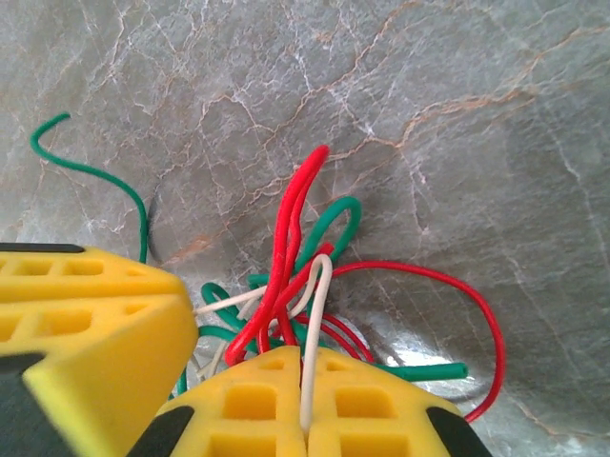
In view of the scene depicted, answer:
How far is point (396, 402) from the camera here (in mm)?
66

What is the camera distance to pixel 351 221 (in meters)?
0.107

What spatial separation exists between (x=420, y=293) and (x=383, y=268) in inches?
0.47

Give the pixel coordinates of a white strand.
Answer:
(315,315)

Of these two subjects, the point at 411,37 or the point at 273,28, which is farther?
the point at 273,28

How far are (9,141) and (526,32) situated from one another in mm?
274

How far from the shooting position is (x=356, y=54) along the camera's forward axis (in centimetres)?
9.8

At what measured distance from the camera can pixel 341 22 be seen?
0.325 ft

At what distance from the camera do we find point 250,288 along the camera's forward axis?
13.3 cm

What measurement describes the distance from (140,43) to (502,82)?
0.132 meters

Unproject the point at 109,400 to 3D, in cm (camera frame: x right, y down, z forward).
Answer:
(-3.8, 3.3, 7.0)

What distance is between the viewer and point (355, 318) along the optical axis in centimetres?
11.2

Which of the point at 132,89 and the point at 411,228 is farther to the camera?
the point at 132,89

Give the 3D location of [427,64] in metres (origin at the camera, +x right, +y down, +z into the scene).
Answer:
(0.029, -0.039, 0.089)

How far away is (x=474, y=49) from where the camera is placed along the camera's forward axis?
0.273 ft

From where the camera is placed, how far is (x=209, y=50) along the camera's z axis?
126mm

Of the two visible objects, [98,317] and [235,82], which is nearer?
[98,317]

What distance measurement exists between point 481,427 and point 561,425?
0.061 feet
